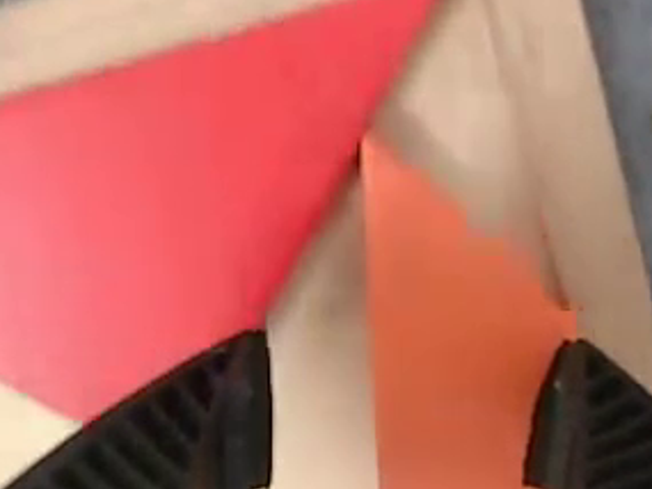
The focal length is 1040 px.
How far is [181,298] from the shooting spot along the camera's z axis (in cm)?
13.2

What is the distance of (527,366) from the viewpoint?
0.130 metres

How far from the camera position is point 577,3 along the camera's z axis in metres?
0.123

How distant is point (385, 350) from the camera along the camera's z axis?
0.130m

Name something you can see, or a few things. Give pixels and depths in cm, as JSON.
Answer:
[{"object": "red triangle", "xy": [92, 227], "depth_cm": 13.1}]

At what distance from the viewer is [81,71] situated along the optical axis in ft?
0.421

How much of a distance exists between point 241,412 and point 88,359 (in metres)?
0.029

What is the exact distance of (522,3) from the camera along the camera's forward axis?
0.123 m

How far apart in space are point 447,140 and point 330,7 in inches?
0.89

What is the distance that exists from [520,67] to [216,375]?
0.051 meters

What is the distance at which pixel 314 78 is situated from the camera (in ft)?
0.415

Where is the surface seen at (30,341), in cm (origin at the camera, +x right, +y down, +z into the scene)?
(-3.8, 1.2, 13.4)

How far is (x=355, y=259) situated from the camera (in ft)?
0.442

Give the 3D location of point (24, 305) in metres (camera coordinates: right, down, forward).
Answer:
(-0.039, 0.008, 0.133)
